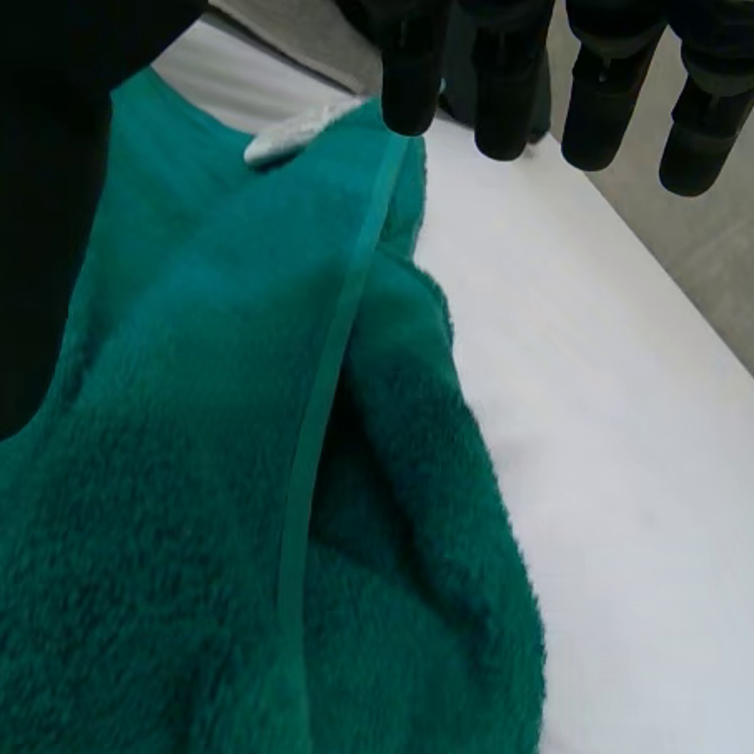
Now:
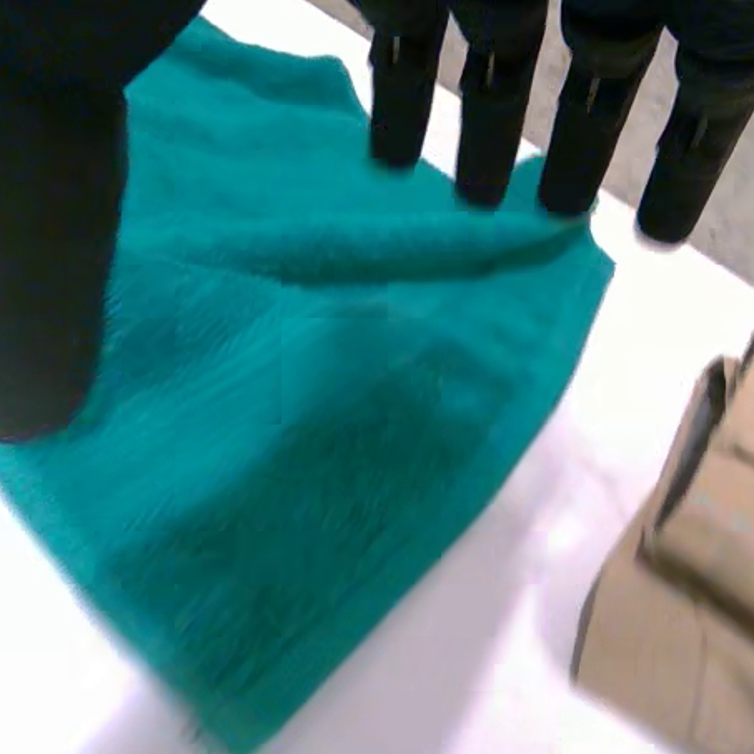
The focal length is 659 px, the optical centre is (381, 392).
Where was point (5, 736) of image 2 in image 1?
out of view
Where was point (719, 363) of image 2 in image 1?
out of view
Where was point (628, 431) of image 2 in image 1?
out of view
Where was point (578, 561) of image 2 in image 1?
out of view
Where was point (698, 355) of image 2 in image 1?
out of view
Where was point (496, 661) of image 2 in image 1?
out of view
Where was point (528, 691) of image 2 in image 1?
out of view
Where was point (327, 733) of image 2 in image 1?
out of view
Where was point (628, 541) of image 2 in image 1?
out of view
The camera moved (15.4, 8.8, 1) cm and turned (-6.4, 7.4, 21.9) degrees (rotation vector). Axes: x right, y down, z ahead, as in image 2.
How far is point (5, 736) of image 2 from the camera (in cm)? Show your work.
Match in image 1: out of view, so can't triangulate
Depth ≈ 13.8 cm
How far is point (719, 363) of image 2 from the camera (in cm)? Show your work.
Match in image 1: out of view, so can't triangulate
Depth ≈ 34.9 cm
